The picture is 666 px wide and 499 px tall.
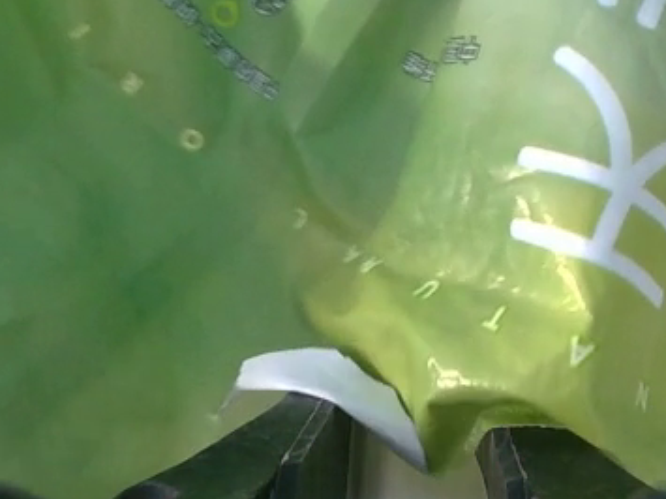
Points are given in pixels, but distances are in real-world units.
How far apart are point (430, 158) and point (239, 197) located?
0.043 meters

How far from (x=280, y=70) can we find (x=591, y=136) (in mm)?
65

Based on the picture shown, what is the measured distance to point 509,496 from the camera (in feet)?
0.241

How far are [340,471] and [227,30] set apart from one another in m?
0.089

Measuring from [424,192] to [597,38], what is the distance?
1.49 inches

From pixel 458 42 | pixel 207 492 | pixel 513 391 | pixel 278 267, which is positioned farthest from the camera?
pixel 278 267

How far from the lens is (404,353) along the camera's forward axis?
0.376ft

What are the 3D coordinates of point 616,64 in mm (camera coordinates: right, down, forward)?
(44, -29, 111)

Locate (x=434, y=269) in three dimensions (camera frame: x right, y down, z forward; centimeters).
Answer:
(1.7, 0.3, 12.2)

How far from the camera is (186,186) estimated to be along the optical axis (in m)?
0.151

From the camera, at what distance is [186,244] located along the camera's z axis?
0.149m

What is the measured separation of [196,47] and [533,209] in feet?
0.253

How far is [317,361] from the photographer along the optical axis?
0.124 metres

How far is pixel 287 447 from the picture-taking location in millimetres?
92

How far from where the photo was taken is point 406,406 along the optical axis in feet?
0.376

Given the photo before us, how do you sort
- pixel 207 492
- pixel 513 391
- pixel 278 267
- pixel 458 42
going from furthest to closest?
1. pixel 278 267
2. pixel 458 42
3. pixel 513 391
4. pixel 207 492

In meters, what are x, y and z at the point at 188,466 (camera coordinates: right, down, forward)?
(-0.016, 0.025, 0.088)

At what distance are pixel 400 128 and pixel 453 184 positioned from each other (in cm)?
2.5

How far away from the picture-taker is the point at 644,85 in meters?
0.111

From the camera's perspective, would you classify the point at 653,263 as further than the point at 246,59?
No

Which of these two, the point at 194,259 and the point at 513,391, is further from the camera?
the point at 194,259

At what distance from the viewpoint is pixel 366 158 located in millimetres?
144
